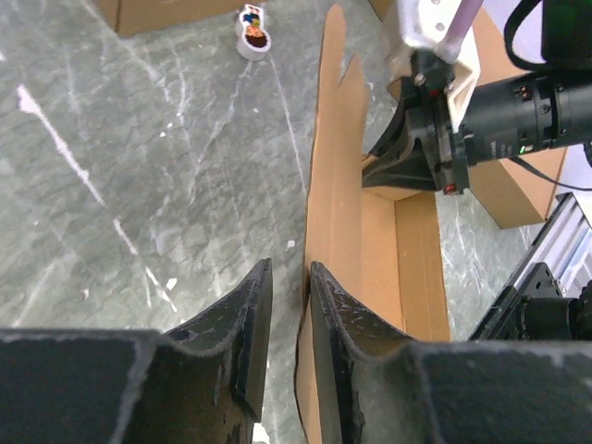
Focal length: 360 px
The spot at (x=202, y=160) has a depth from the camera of 31 centimetres.
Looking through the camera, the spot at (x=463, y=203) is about 48 centimetres away.
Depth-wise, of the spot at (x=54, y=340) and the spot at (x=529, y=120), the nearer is the spot at (x=54, y=340).
